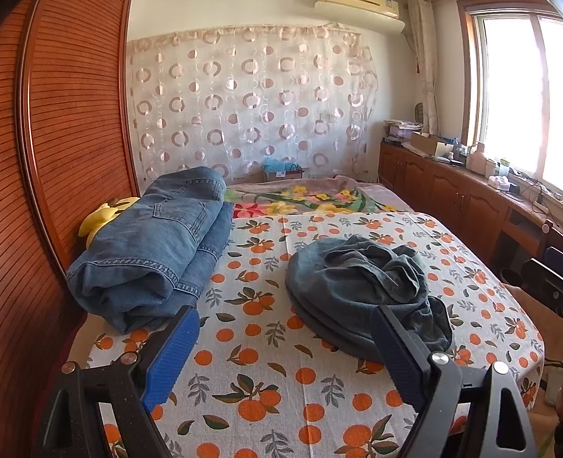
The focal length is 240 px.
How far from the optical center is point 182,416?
0.146 metres

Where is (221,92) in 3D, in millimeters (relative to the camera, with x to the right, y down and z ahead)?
(-458, -1051, 1597)

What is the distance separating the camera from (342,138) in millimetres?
1883

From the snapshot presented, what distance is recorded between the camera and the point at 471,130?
1.257 metres

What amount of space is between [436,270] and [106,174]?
1.066 m

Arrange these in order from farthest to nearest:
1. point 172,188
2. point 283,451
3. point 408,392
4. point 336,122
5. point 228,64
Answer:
point 336,122 → point 228,64 → point 172,188 → point 283,451 → point 408,392

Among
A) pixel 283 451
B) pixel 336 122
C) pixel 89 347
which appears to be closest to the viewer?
pixel 283 451

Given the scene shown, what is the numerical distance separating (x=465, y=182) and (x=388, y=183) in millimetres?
833

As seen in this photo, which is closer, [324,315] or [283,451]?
[283,451]

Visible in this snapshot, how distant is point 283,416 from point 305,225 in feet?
1.073

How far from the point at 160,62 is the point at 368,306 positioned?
2.054 meters

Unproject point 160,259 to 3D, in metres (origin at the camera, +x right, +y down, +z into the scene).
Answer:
(-0.122, 0.029, 0.220)

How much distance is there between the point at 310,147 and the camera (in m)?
1.906

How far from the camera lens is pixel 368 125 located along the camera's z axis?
72.54 inches

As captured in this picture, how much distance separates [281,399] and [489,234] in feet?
4.488

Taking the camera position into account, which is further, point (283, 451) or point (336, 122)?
point (336, 122)

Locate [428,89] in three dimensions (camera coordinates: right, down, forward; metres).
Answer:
(1.183, -1.164, 1.447)

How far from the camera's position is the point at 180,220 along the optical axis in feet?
0.889

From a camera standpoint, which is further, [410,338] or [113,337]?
[113,337]

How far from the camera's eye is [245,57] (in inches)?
58.63

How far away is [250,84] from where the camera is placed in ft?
5.282

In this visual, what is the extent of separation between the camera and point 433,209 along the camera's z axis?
55.21 inches

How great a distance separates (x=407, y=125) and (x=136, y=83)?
7.155 ft
